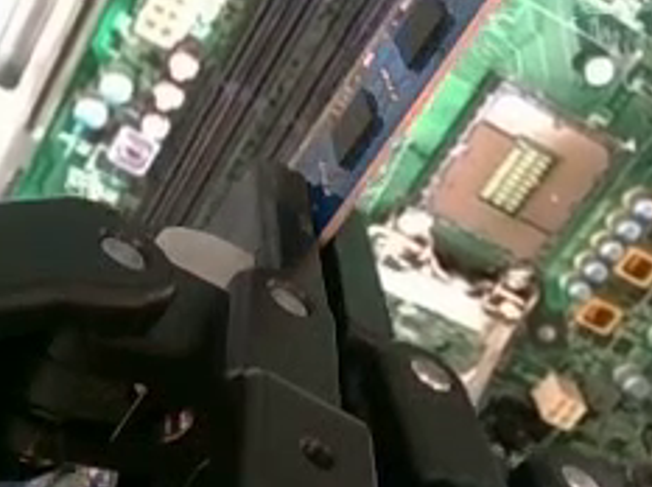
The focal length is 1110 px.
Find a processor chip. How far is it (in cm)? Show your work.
Location: (519, 174)
Edges: (482, 238), (557, 116)
Size in the image = sqrt((557 - 482)^2 + (238 - 116)^2) = 143 px
Physical size ≈ 3.9 cm
Depth = focal length * physical size / size in the image = 1110 * 3.9 / 143 = 30.3 cm
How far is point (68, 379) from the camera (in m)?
0.11
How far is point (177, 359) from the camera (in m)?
0.11
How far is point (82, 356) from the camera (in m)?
0.10
